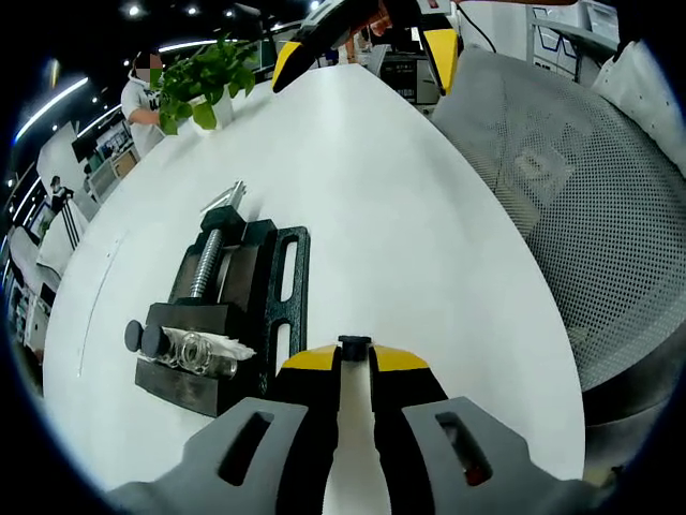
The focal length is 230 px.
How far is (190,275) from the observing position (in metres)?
0.150

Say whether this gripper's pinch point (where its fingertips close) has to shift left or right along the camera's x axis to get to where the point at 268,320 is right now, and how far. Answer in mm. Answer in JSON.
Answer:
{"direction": "left", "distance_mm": 56}

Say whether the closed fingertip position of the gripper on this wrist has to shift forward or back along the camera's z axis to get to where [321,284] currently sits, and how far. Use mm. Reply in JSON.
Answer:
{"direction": "forward", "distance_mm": 41}

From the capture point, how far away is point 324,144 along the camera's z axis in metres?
0.302

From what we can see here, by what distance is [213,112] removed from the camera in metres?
0.449

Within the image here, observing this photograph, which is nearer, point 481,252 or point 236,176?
point 481,252

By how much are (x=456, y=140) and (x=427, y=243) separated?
0.219 m

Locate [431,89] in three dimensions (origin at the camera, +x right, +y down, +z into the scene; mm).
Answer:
(1060, -2080, 2240)

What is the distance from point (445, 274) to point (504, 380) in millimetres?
86

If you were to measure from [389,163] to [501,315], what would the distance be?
20.1 cm

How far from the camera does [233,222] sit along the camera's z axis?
0.165 metres

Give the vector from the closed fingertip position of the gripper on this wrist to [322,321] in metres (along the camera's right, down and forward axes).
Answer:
(-0.021, -0.014, 0.024)

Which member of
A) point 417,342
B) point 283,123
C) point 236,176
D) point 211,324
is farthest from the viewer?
point 283,123

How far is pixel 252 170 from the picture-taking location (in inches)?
11.05

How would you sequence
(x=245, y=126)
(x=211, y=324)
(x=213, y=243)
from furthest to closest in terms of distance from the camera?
(x=245, y=126) → (x=213, y=243) → (x=211, y=324)

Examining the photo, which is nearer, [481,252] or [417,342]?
[417,342]

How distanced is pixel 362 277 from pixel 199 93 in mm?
628

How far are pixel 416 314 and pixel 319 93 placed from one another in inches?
25.45

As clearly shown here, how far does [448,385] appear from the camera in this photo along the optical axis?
0.102m

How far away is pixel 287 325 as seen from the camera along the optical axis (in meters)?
0.139

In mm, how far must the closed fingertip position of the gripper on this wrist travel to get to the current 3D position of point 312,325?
37

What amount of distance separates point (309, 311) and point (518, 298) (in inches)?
5.86

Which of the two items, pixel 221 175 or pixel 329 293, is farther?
pixel 221 175

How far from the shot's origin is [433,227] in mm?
179

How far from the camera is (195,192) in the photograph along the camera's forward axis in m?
0.272

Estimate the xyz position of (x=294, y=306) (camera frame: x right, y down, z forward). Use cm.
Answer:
(-3.6, 3.6, 14.3)

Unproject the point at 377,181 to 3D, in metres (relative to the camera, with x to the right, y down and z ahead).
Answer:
(0.030, -0.072, 0.229)
